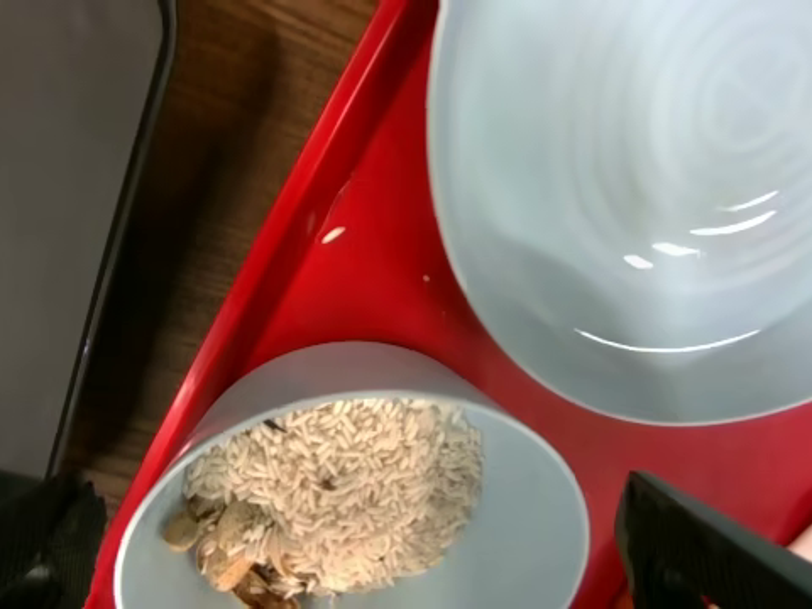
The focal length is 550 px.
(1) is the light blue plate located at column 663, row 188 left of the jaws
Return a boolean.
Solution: false
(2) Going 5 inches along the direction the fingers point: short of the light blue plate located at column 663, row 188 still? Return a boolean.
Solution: false
